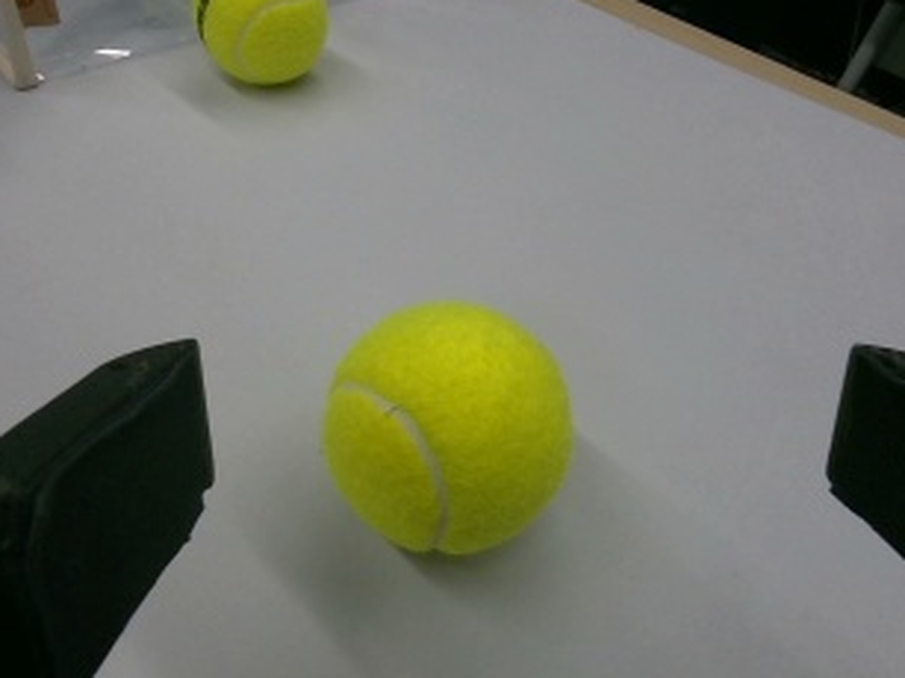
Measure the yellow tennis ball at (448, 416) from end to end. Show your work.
Actual size ≈ 6.1 cm
Edge pixels: (448, 302), (448, 552)
Size in the image = 552 − 302 = 250 px
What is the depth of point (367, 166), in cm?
30.4
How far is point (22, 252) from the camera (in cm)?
24.2
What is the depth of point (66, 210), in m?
0.261
